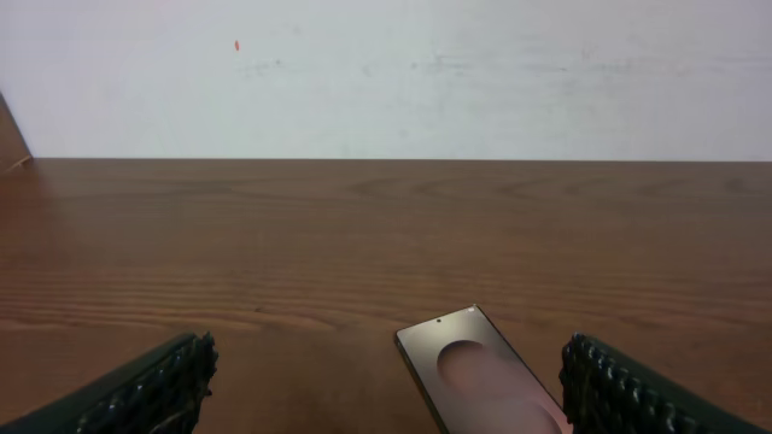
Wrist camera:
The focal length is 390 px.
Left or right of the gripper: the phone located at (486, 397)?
right
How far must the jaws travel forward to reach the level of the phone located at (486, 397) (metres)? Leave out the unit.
0.109
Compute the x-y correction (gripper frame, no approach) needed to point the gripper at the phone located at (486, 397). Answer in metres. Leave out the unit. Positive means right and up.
0.065, -0.148
